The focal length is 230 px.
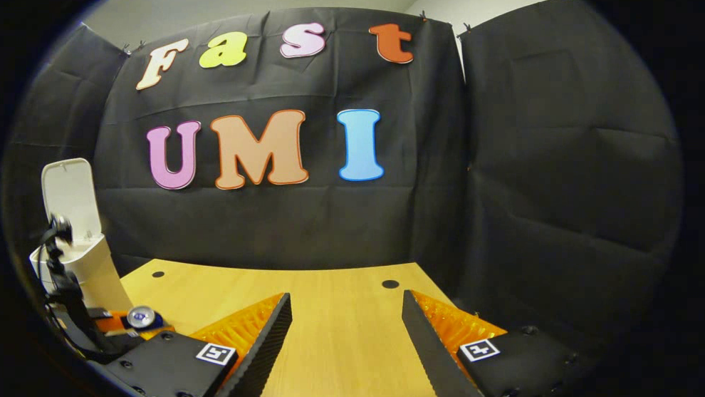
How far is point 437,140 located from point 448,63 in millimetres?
465

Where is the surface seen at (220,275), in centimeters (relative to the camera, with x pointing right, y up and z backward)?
(-49.3, -32.2, -73.4)

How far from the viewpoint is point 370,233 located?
2.993 ft

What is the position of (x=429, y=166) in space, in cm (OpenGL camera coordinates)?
(31.5, 15.2, -92.3)

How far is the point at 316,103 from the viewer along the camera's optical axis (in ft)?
2.793

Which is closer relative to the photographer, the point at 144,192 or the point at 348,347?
the point at 348,347

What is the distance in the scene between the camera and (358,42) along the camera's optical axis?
2.753 ft

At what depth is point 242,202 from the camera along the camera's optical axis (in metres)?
0.843

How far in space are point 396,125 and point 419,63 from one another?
376mm

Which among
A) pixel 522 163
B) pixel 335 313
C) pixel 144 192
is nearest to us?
pixel 335 313

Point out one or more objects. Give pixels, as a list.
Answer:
- bin [80,264]

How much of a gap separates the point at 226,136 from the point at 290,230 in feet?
1.654

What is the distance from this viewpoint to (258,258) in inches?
34.26

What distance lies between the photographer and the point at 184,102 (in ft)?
2.562

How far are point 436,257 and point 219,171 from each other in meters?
1.002

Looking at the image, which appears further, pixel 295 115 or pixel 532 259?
pixel 295 115

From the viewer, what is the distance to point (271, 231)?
0.868 metres

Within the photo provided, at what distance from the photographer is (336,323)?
0.518m
